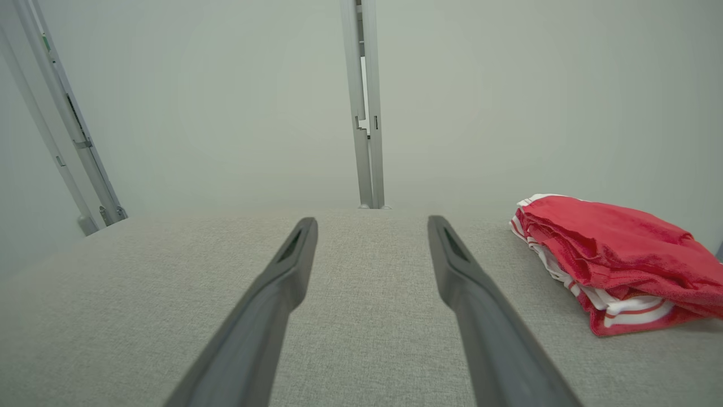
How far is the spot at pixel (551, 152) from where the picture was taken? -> 68.9 centimeters
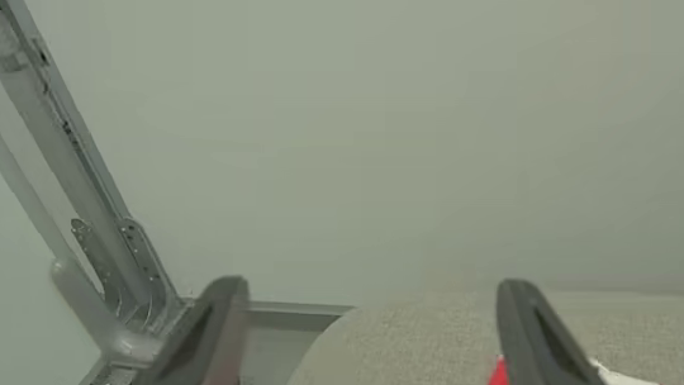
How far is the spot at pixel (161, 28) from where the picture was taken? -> 75.6 centimeters
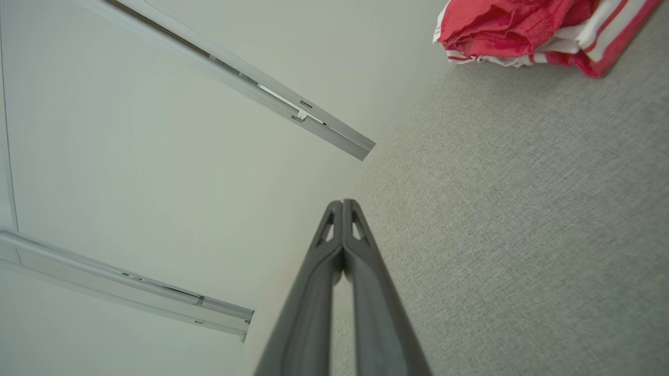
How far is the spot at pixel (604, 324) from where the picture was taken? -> 11.9 centimeters
